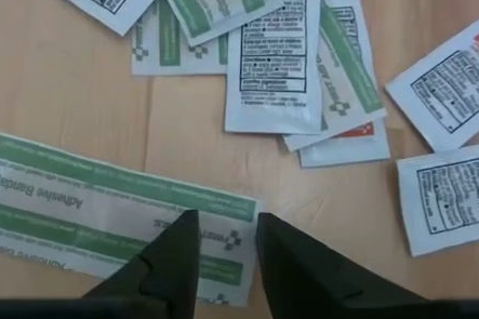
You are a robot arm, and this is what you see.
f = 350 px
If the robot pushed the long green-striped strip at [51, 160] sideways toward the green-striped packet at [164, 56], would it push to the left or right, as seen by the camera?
right
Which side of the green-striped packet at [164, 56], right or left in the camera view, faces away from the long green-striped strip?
right
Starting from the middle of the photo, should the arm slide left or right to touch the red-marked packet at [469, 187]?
right
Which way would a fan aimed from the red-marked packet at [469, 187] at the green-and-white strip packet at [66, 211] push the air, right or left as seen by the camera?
left
